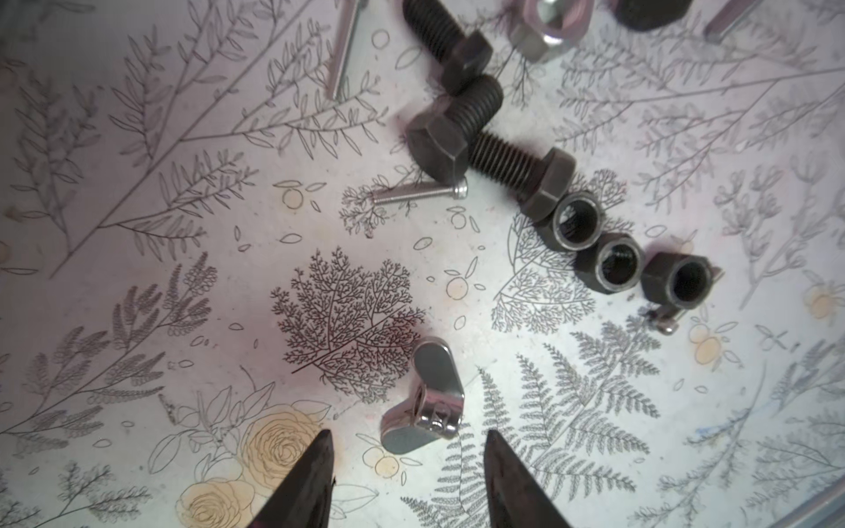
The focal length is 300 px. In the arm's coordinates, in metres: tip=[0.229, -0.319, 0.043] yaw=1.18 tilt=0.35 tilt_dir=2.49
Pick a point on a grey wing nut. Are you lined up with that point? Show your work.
Grey wing nut: at (422, 401)
Where the gripper would land: (407, 391)
Gap right in the image ≈ 0.005 m
Gap up in the image ≈ 0.000 m
Image right, in the arm's axes = (cos(yaw), sin(yaw)) = (cos(1.18), sin(1.18)) = (0.381, 0.925)
Image up, in the arm's axes = (-sin(yaw), cos(yaw)) = (-0.925, 0.381)
Move = gap right × image right + gap up × image up = 0.005 × (0.381, 0.925) + 0.000 × (-0.925, 0.381) = (0.002, 0.005) m
New position = tip + move = (0.229, -0.319) + (0.002, 0.005) = (0.231, -0.314) m
Distance to move = √(0.002² + 0.005²) = 0.005 m
Lined up (within 0.02 m)? 0.005 < 0.02, so yes
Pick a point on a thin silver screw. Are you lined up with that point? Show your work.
Thin silver screw: at (420, 192)
Where the gripper would land: (407, 391)
Gap right in the image ≈ 0.006 m
Gap up in the image ≈ 0.076 m
Image right, in the arm's axes = (cos(yaw), sin(yaw)) = (cos(1.18), sin(1.18)) = (0.381, 0.925)
Image up, in the arm's axes = (-sin(yaw), cos(yaw)) = (-0.925, 0.381)
Move = gap right × image right + gap up × image up = 0.006 × (0.381, 0.925) + 0.076 × (-0.925, 0.381) = (-0.068, 0.035) m
New position = tip + move = (0.229, -0.319) + (-0.068, 0.035) = (0.161, -0.284) m
Distance to move = √((-0.068)² + 0.035²) = 0.076 m
Lined up (within 0.02 m)? 0.076 ≥ 0.02, so no
